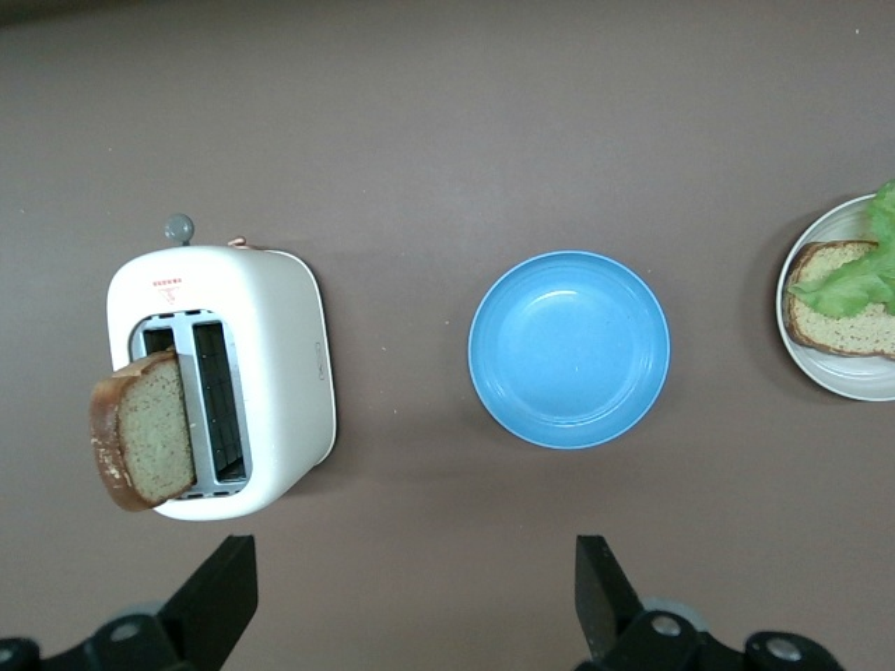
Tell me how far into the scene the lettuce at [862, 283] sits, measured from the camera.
50 cm
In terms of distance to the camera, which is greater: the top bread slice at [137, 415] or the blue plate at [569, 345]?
The blue plate
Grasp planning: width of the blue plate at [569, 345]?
20 cm
